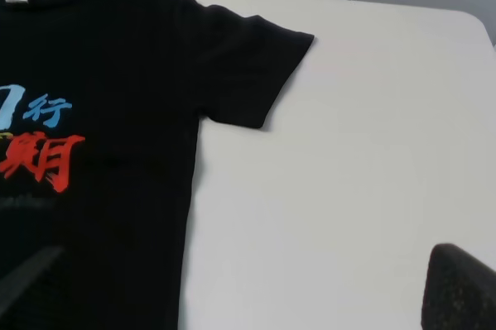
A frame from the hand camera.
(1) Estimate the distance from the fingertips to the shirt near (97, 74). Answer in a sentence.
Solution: The distance separating the shirt near (97, 74) from the fingertips is 44.4 cm.
